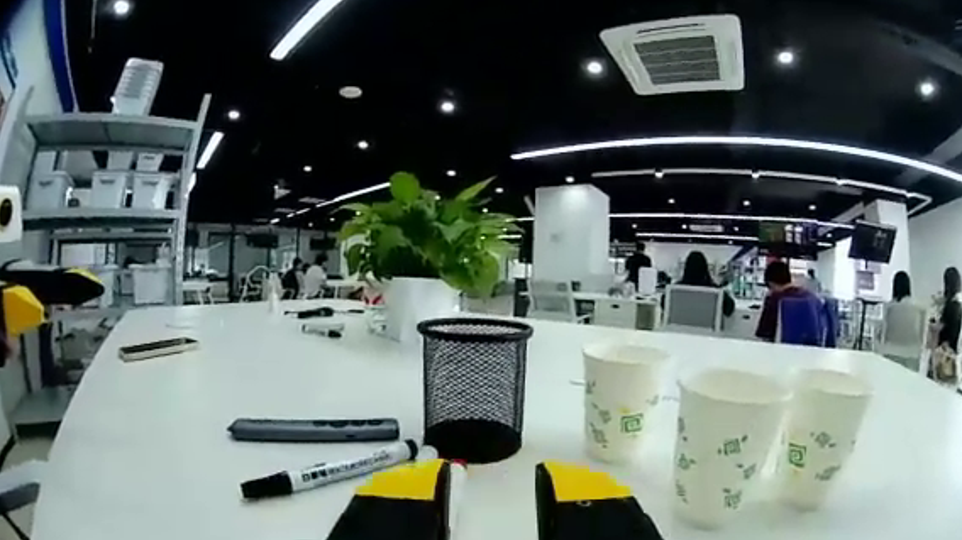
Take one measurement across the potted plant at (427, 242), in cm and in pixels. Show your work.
True size ≈ 27.5 cm
Edge pixels: (368, 276), (484, 210)
Size in pixels = √((484 − 368)² + (276 − 210)²) = 133 px
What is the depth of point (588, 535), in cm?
6.5
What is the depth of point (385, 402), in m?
0.368
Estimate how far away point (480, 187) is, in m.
0.727
